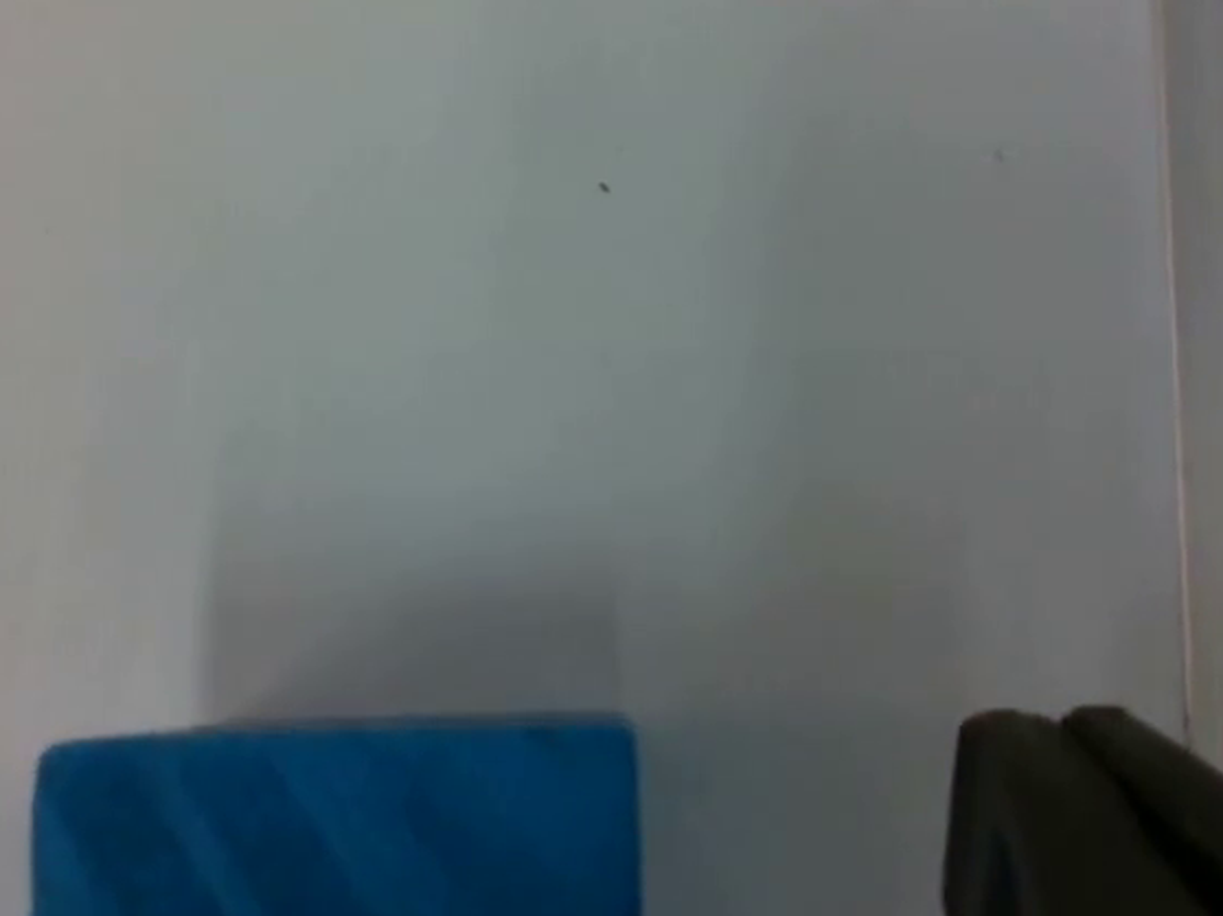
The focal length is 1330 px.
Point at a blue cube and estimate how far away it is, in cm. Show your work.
Pixel: (334, 822)
Endpoints: (31, 825), (638, 825)
Apparent size = 638 - 31 = 607 px
True size ≈ 5.0 cm
Depth = focal length * true size / apparent size = 1330 * 5.0 / 607 = 11.0 cm
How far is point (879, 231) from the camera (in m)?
0.170
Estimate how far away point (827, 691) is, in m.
0.160
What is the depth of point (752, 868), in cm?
15.7
